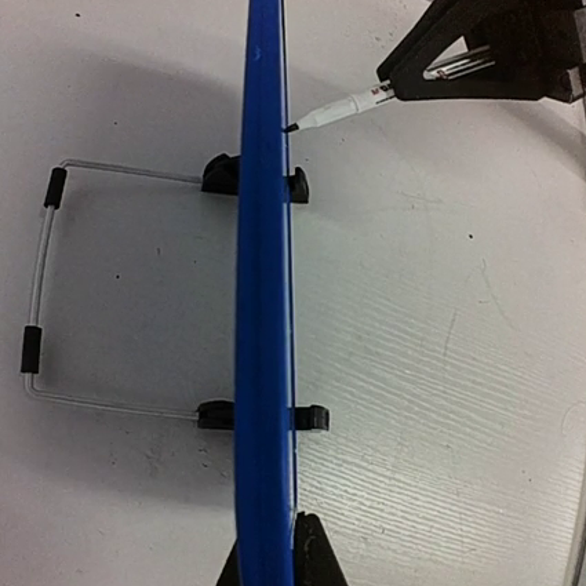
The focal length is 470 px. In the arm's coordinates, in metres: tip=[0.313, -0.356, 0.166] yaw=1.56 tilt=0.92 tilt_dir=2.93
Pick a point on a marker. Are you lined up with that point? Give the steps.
Marker: pixel (455, 66)
Going straight down, the gripper lands at: (213, 511)
Gap right in the picture ≈ 0.088 m
Gap up in the picture ≈ 0.193 m
Picture right, in the arm's axes = (cos(yaw), sin(yaw)) = (cos(1.56), sin(1.56)) = (0.011, 1.000)
Picture up, in the arm's axes = (-sin(yaw), cos(yaw)) = (-1.000, 0.011)
Move = gap right × picture right + gap up × picture up = 0.088 × (0.011, 1.000) + 0.193 × (-1.000, 0.011) = (-0.192, 0.090) m
New position = tip + move = (0.313, -0.356) + (-0.192, 0.090) = (0.121, -0.266) m
Length of the move = √((-0.192)² + 0.090²) = 0.212 m
Lined up (within 0.02 m)? 0.212 ≥ 0.02, so no
